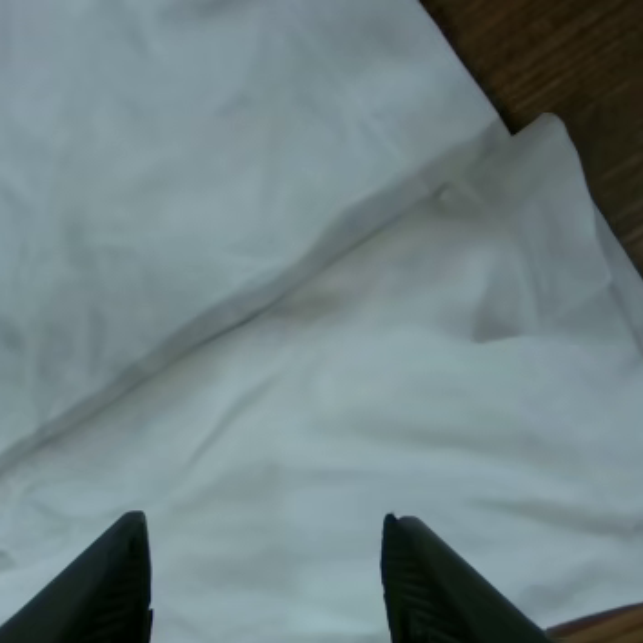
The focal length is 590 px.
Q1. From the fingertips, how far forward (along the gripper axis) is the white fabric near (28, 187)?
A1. 9.9 cm

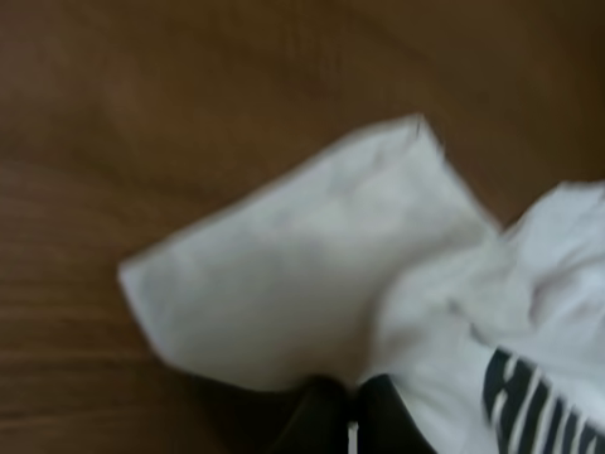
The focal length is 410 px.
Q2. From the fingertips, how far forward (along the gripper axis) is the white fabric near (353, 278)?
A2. 8.3 cm

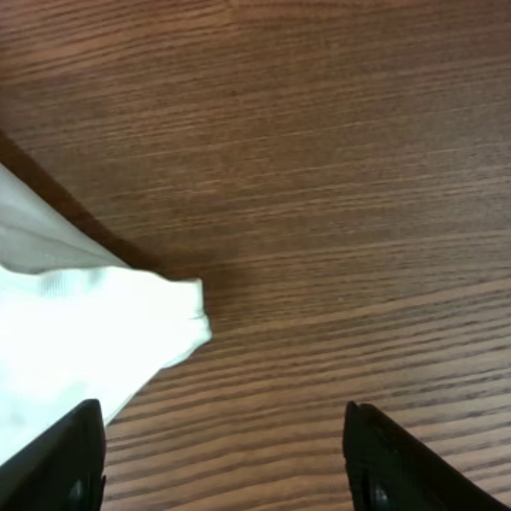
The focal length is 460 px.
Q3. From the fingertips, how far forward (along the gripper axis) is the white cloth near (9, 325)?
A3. 7.8 cm

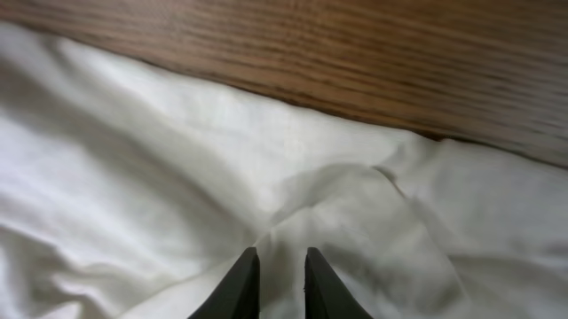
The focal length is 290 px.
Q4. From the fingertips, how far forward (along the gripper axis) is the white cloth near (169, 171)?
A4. 2.6 cm

